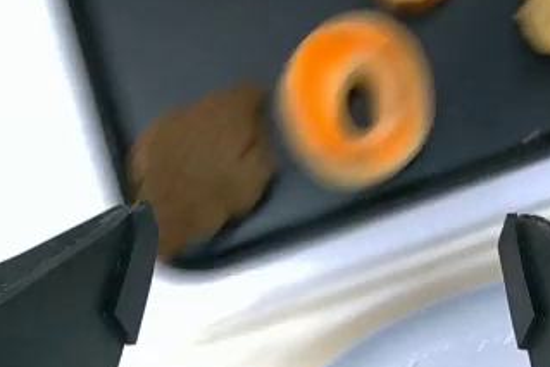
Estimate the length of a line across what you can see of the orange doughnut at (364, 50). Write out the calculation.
Real size: about 9.5 cm
Edges: (329, 19), (383, 179)
Apparent size = sqrt((383 - 329)^2 + (179 - 19)^2) = 169 px
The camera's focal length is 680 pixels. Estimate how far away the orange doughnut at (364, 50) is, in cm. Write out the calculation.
Depth = focal length * real size / apparent size = 680 * 9.5 / 169 = 38.2 cm
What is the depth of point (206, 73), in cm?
41.0
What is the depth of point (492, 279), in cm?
38.5
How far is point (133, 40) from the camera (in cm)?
41.2
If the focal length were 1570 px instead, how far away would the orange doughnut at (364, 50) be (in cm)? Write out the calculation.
Depth = focal length * real size / apparent size = 1570 * 9.5 / 169 = 88.3 cm
